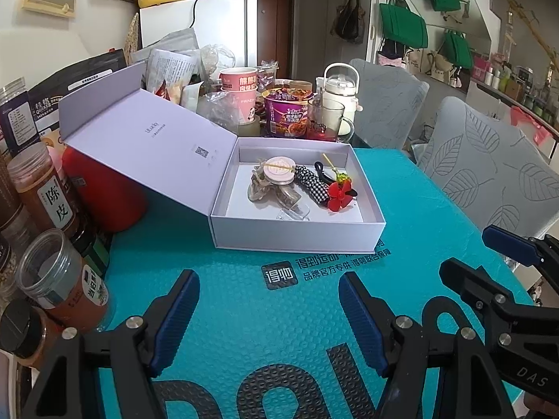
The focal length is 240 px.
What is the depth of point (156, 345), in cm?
6.5
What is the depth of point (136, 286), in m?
0.263
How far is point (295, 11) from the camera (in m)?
2.708
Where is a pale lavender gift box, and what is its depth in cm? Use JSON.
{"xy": [299, 232], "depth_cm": 28.8}
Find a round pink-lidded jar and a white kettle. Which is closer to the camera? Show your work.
Round pink-lidded jar: at (279, 175), depth ≈ 36.2 cm
White kettle: at (340, 94), depth ≈ 53.8 cm
Compare the depths: 36.2 < 53.8
Answer: round pink-lidded jar
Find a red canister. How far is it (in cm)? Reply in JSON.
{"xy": [106, 187], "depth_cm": 28.2}
